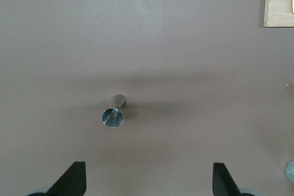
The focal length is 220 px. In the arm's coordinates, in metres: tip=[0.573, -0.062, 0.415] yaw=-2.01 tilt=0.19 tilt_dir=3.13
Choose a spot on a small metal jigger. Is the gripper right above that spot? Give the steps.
Small metal jigger: at (114, 114)
Going straight down, the gripper lands at: (147, 67)
Offset right in the image ≈ -0.083 m
Offset up in the image ≈ -0.091 m
Image right, in the arm's axes = (cos(yaw), sin(yaw)) = (cos(-2.01), sin(-2.01)) = (-0.425, -0.905)
Image up, in the arm's axes = (-sin(yaw), cos(yaw)) = (0.905, -0.425)
Move = offset right * image right + offset up * image up = -0.083 * (-0.425, -0.905) + (-0.091) * (0.905, -0.425) = (-0.047, 0.114) m
Target = tip + move = (0.573, -0.062) + (-0.047, 0.114) = (0.526, 0.052) m
Distance to move = sqrt((-0.047)^2 + 0.114^2) = 0.123 m
Lined up (within 0.02 m)? 0.123 >= 0.02, so no
